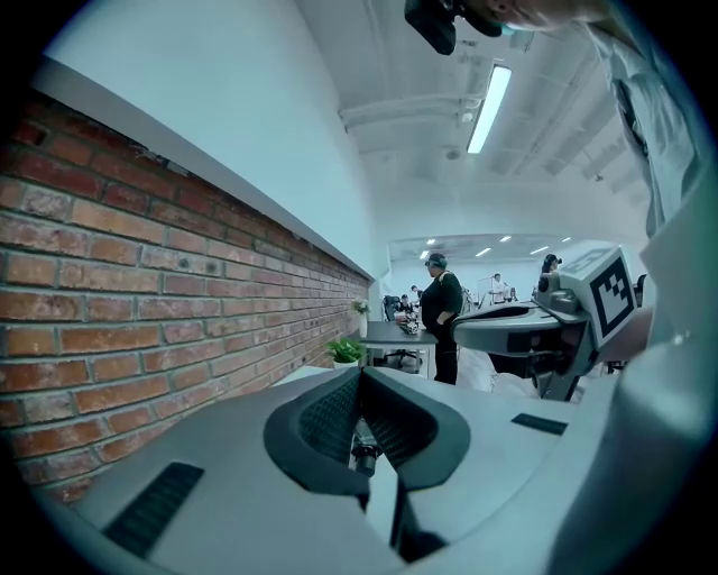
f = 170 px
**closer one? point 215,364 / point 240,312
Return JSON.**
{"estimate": "point 215,364"}

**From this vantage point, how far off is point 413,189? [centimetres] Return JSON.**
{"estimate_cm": 281.3}

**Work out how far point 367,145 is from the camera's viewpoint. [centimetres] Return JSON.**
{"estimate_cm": 198.2}

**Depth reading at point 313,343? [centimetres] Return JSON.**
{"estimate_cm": 105.2}

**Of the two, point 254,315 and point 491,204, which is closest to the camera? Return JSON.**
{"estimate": "point 254,315"}

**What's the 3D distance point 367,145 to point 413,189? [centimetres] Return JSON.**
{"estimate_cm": 122.6}

